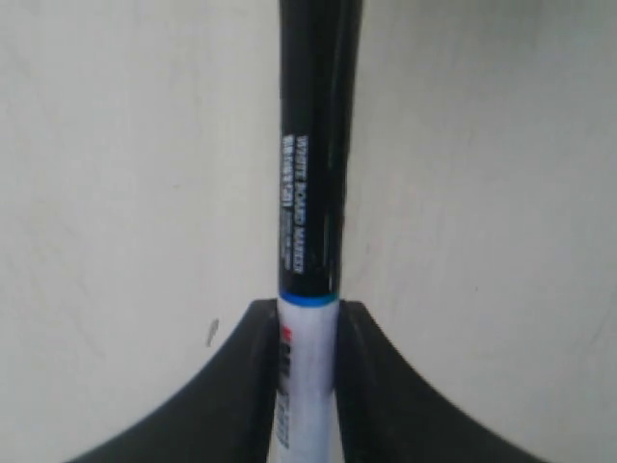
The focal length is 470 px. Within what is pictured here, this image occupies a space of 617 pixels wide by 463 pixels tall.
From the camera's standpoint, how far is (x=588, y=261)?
144mm

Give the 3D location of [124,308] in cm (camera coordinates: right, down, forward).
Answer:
(-6.2, 3.4, 16.3)

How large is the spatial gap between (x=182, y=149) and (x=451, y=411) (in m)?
0.097

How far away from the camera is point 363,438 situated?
7.7cm

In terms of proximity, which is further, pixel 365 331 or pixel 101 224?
pixel 101 224

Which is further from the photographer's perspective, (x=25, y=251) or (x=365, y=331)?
(x=25, y=251)

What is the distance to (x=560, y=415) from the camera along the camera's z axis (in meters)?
0.175

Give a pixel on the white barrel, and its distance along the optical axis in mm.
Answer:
(307, 387), 108 mm

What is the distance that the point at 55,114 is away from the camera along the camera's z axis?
0.131 metres

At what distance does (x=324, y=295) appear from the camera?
0.331ft

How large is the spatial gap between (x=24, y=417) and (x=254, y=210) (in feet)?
0.458

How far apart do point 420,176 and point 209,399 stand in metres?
0.086

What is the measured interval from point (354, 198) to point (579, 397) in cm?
11.3

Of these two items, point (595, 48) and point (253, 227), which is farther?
point (253, 227)

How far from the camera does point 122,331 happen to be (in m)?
0.169

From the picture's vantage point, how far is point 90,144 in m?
0.135

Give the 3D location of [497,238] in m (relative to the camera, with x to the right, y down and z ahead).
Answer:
(0.057, 0.008, 0.142)

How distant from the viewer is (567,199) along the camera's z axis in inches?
5.29
